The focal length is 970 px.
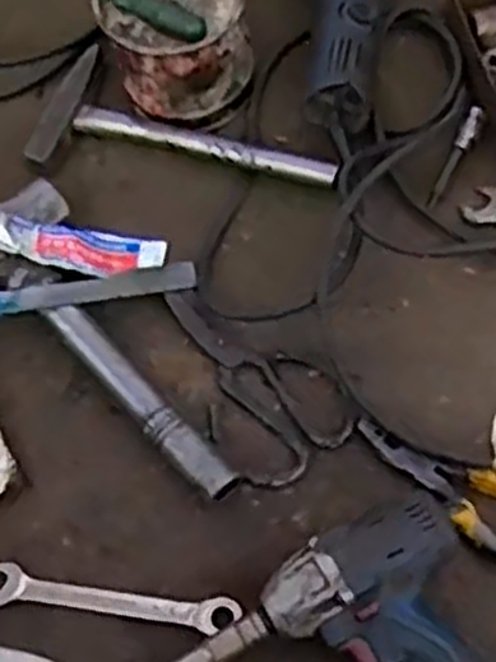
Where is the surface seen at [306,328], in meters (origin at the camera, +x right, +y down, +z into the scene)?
(0.043, -0.001, 0.717)

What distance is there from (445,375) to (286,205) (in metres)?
0.186

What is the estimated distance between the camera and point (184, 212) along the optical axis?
0.781 metres

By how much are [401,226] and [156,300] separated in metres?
0.194

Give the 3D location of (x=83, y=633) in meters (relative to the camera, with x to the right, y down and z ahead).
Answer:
(-0.111, 0.203, 0.642)

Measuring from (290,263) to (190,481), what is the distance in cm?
18.4

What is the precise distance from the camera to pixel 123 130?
79.9 cm

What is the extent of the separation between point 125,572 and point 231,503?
87mm

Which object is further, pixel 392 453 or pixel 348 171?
pixel 348 171

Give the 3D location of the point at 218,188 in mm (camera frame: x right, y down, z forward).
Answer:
(-23, -113, 790)

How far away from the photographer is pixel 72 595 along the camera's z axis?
65.5cm

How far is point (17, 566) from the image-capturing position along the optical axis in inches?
26.30

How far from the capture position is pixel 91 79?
81.7 cm

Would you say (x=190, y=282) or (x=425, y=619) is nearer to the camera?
(x=425, y=619)

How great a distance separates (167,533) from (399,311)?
0.237 m

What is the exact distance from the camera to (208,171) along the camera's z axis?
0.802 meters

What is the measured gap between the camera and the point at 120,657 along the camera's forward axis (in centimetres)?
63.3

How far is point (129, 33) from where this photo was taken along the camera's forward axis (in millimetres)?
747

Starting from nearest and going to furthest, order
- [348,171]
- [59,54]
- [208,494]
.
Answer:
1. [208,494]
2. [348,171]
3. [59,54]

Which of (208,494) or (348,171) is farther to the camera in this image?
(348,171)

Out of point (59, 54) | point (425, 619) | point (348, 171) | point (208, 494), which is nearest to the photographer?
point (425, 619)

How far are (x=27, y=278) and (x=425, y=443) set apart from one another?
0.313m

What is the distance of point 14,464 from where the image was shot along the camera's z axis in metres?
0.694
